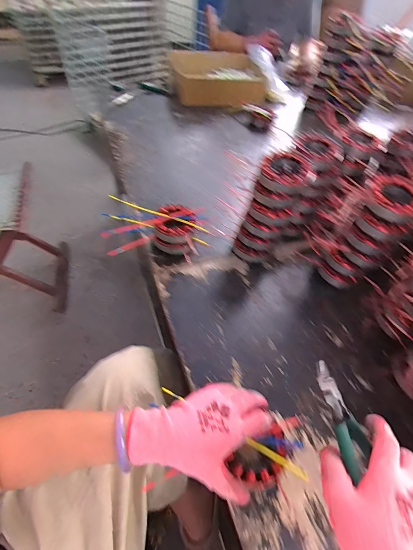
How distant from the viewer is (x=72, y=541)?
33.5 centimetres

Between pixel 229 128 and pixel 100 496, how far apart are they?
1.025 m

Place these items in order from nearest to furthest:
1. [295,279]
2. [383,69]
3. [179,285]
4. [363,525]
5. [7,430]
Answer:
[363,525] → [7,430] → [179,285] → [295,279] → [383,69]

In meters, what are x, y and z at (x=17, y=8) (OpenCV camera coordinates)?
(-1.256, -1.769, 1.879)

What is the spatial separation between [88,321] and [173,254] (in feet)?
2.433

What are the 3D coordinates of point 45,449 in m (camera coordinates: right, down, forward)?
(-0.176, 0.191, 0.310)

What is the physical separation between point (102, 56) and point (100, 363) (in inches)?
78.79

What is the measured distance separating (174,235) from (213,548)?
793 millimetres

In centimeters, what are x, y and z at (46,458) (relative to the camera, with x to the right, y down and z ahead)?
(-17.5, 20.1, 30.9)

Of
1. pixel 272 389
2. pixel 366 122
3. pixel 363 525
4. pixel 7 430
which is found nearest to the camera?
pixel 363 525

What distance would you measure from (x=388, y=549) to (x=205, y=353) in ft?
0.961

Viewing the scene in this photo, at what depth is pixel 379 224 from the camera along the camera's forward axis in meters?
0.462

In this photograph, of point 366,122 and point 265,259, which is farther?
point 366,122

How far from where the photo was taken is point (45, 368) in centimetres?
100.3

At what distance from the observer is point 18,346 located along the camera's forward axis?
103.8cm

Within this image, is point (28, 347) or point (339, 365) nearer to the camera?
point (339, 365)

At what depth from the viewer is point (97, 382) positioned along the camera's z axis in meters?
0.421

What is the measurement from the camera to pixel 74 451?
0.315m

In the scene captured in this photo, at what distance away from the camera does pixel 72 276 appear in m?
1.234

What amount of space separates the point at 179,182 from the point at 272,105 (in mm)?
599

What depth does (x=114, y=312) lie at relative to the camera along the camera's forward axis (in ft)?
3.815

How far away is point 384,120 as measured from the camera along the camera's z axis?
1088 mm

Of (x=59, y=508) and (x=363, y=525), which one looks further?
(x=59, y=508)
